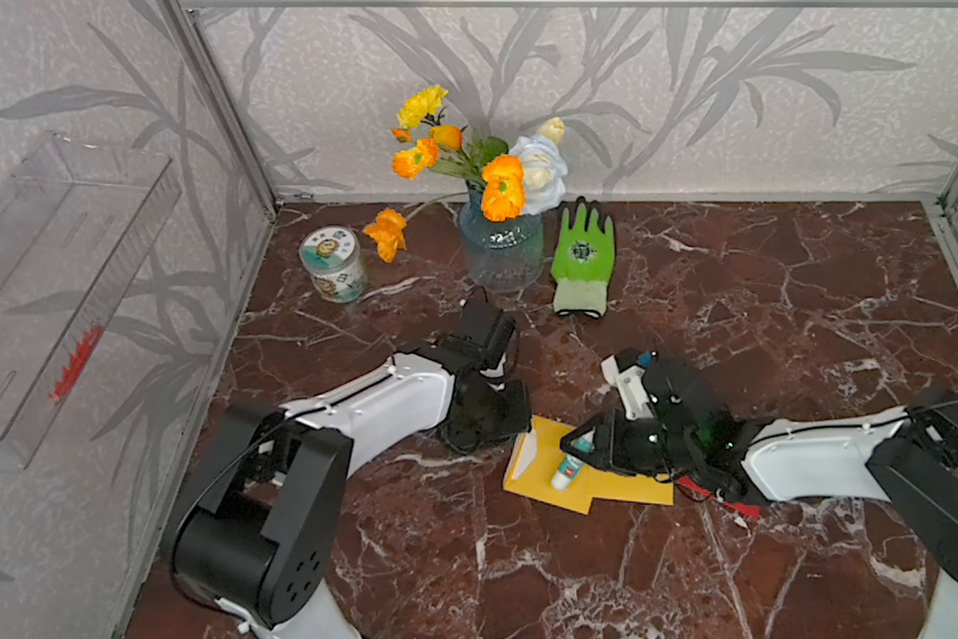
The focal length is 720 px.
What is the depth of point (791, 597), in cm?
82.8
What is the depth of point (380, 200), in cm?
124.7
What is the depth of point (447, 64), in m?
1.07
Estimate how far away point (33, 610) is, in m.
0.75
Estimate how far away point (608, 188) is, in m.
1.27
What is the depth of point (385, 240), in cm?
84.4
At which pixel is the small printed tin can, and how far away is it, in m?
(335, 264), 1.050 m
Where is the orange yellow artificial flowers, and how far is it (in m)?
(527, 176), 0.797 m
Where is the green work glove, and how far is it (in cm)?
(582, 264), 113.5 cm
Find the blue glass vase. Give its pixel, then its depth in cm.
(486, 241), 102.9 cm
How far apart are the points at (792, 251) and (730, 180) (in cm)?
17.1
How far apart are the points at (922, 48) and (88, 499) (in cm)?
125.4
